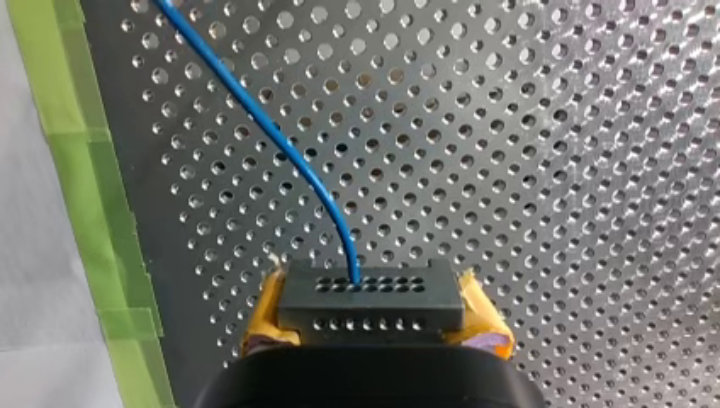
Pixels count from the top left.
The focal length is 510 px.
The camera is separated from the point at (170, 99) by 313 mm.
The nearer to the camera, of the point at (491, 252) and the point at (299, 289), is the point at (299, 289).
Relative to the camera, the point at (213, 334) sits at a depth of 377 mm.
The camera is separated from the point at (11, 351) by 382 mm.
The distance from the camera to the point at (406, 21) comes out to 303 mm.
